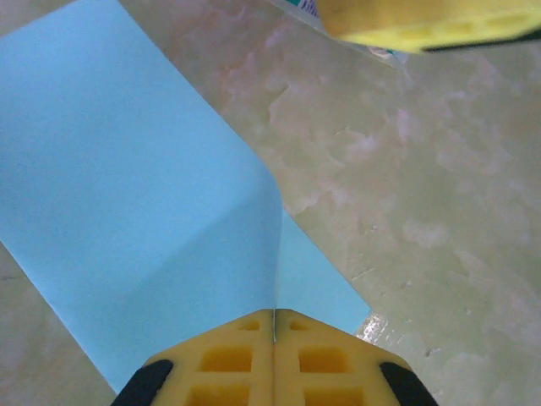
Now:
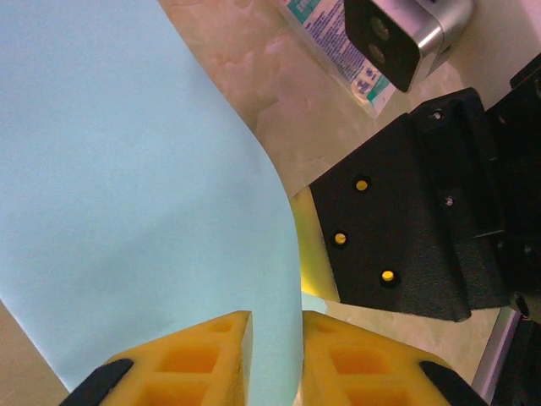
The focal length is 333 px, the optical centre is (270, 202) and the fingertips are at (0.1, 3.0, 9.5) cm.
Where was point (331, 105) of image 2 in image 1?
[348, 72]
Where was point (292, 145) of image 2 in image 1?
[310, 124]
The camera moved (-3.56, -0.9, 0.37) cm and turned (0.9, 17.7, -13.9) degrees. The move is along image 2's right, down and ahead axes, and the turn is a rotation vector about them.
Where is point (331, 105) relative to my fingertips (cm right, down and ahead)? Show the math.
In image 1: (348, 72)
Lens distortion: small
Without the rotation = (348, 72) rotated by (-0.9, -17.7, 13.9) degrees = (272, 92)
Shift in x = 272 − 331 = -59 px
Pixels from centre = 272 − 270 = 2 px
Depth = (focal length × move right − pixels from centre × move ahead) / shift = (333 × (-3.56) − 2 × 0.37) / (-59) = (-1185.48 − 0.74) / (-59) = -1186.22 / (-59) = 20.1 cm
Right of the camera = (x − centre x) × depth / focal length = (331 − 270) × 20.1 / 333 = 3.7 cm
Down from the camera = (y − centre y) × depth / focal length = (105 − 202) × 20.1 / 333 = -5.9 cm
Offset = (right, down, depth) − fingertips = (3.7, -5.9, 20.1) − (0.1, 3.0, 9.5) = (3.6, -8.9, 10.6) cm
Would the fingertips close on that exact spot? no
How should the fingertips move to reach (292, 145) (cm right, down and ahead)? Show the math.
In image 1: (310, 124)
Lens distortion: small
Without the rotation = (310, 124) rotated by (-0.9, -17.7, 13.9) degrees = (224, 129)
Shift in x = 224 − 292 = -68 px
Pixels from centre = 224 − 270 = -46 px
Depth = (focal length × move right − pixels from centre × move ahead) / shift = (333 × (-3.56) − (-46) × 0.37) / (-68) = (-1185.48 − (-17.02)) / (-68) = -1168.46 / (-68) = 17.2 cm
Right of the camera = (x − centre x) × depth / focal length = (292 − 270) × 17.2 / 333 = 1.1 cm
Down from the camera = (y − centre y) × depth / focal length = (145 − 202) × 17.2 / 333 = -2.9 cm
Offset = (right, down, depth) − fingertips = (1.1, -2.9, 17.2) − (0.1, 3.0, 9.5) = (1.0, -5.9, 7.7) cm
Would the fingertips close on that exact spot? no
